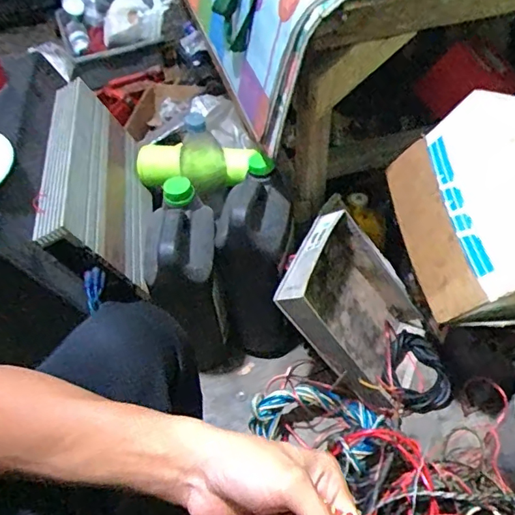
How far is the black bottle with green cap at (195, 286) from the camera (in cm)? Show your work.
Edge pixels: (168, 179), (211, 373)
True size ≈ 35.9 cm
Size in pixels = √((211 - 168)² + (373 - 179)²) = 199 px
Focal length ≈ 490 px
Distance from the camera = focal length × true size / size in pixels = 490 × 35.9 / 199 = 88.4 cm
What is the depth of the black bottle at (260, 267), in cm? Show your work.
Edge pixels: (256, 151), (269, 358)
True size ≈ 37.7 cm
Size in pixels = √((269 - 256)² + (358 - 151)²) = 207 px
Distance from the camera = focal length × true size / size in pixels = 490 × 37.7 / 207 = 89.2 cm
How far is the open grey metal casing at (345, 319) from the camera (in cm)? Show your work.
Edge pixels: (305, 236), (431, 385)
True size ≈ 34.8 cm
Size in pixels = √((431 - 305)² + (385 - 236)²) = 195 px
Distance from the camera = focal length × true size / size in pixels = 490 × 34.8 / 195 = 87.4 cm
